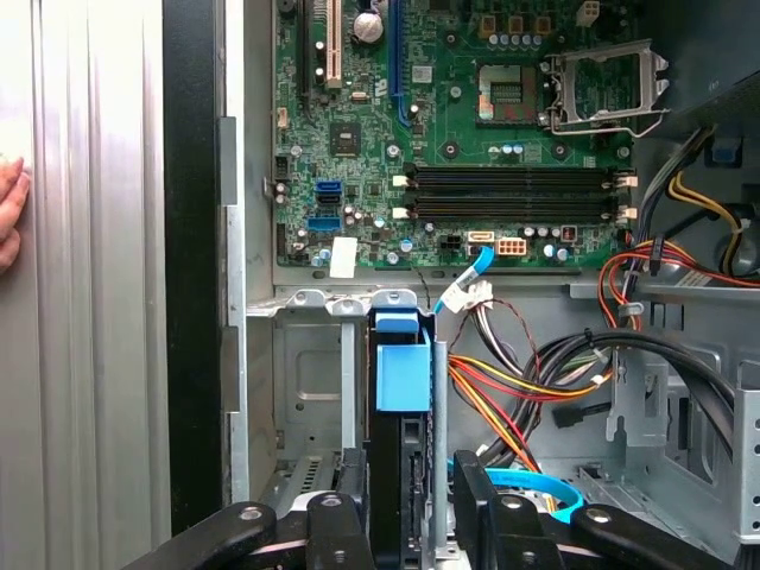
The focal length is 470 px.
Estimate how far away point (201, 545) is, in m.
0.092
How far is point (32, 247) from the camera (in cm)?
33.7
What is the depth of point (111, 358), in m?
0.340
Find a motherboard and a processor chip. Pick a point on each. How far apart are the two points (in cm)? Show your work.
Motherboard: pixel (447, 130), depth ≈ 31.7 cm
Processor chip: pixel (507, 97), depth ≈ 31.5 cm
Gap across the image ≈ 4.6 cm
Depth gap = 31.7 − 31.5 = 0.2 cm
Distance = √(gap across the image² + depth gap²) = √(4.6² + 0.2²) = 4.6 cm
